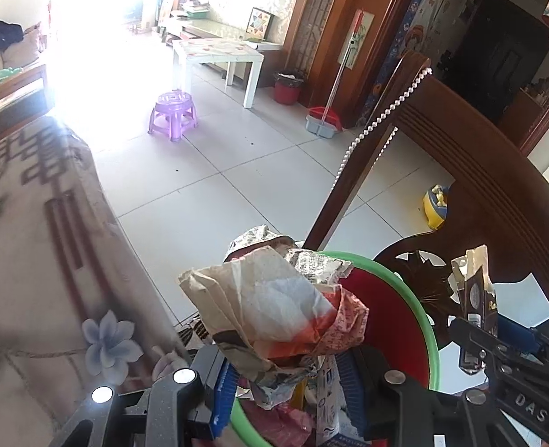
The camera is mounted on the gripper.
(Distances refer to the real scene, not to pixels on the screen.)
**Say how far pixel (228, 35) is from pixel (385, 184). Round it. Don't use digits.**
one hundred ninety-seven centimetres

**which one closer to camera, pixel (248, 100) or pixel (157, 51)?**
pixel (248, 100)

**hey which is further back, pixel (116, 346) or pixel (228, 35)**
pixel (228, 35)

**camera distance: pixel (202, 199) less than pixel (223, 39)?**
yes

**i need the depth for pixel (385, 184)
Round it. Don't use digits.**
one hundred seventy-three centimetres

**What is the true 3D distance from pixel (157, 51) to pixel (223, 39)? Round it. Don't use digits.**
one hundred forty-six centimetres

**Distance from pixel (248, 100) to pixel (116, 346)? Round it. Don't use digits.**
two hundred three centimetres

